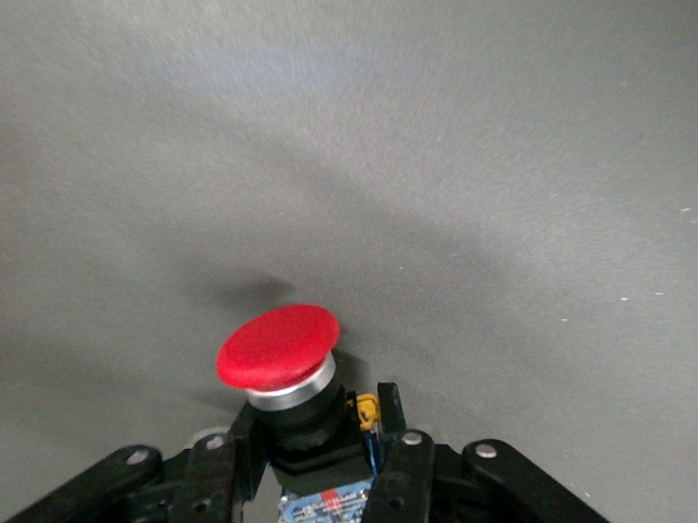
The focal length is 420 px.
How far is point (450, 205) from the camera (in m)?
0.151
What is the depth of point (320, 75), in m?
0.137
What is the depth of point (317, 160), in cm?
14.4
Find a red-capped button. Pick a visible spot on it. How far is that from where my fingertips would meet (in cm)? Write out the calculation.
Where the fingertips would meet: pixel (325, 425), depth ≈ 16.4 cm
Red-capped button: pixel (273, 353), depth ≈ 12.6 cm
Forward = object depth - fingertip depth = 12.6 - 16.4 = -3.8 cm
Right of the fingertips ≈ -1.3 cm
Down from the fingertips ≈ -3.6 cm
Straight-line distance = √(forward² + right² + down²) = √((-3.8)² + (-1.3)² + (-3.6)²) = 5.4 cm
